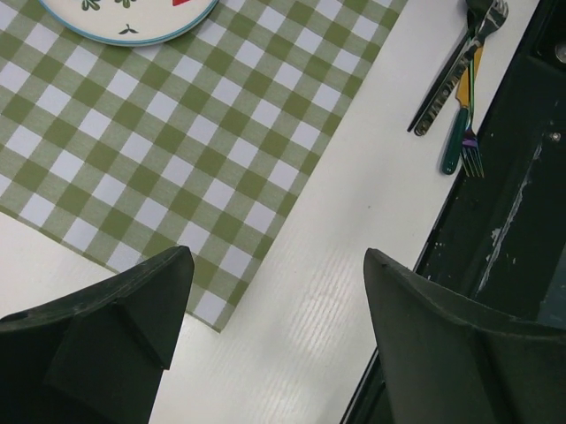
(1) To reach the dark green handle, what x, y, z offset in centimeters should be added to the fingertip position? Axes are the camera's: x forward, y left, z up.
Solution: (22.6, -19.2, 11.1)
